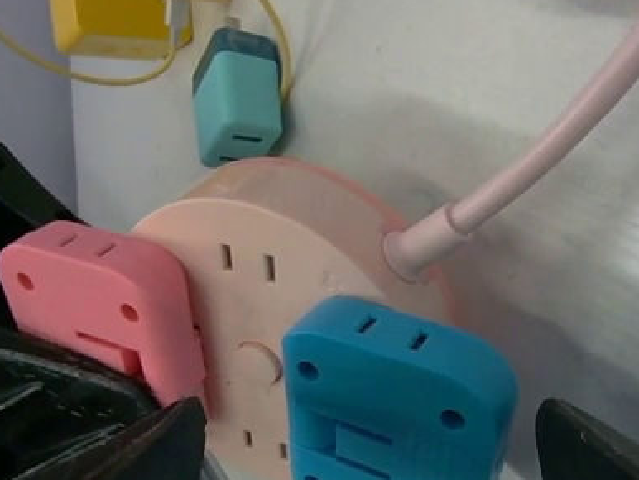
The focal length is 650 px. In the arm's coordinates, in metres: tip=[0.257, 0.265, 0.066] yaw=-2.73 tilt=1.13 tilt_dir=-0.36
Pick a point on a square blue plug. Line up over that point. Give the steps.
Square blue plug: at (399, 427)
Going straight down, the gripper lands at: (369, 414)
Offset right in the image ≈ 0.009 m
Offset up in the image ≈ -0.001 m
Image right, in the arm's axes = (cos(yaw), sin(yaw)) = (cos(-2.73), sin(-2.73)) = (-0.916, -0.400)
Image up, in the arm's axes = (-sin(yaw), cos(yaw)) = (0.400, -0.916)
Move = offset right × image right + offset up × image up = 0.009 × (-0.916, -0.400) + (-0.001) × (0.400, -0.916) = (-0.009, -0.003) m
New position = tip + move = (0.257, 0.265) + (-0.009, -0.003) = (0.248, 0.262) m
Distance to move = √((-0.009)² + (-0.003)²) = 0.009 m
Lined up already (within 0.02 m)? 0.009 < 0.02, so yes
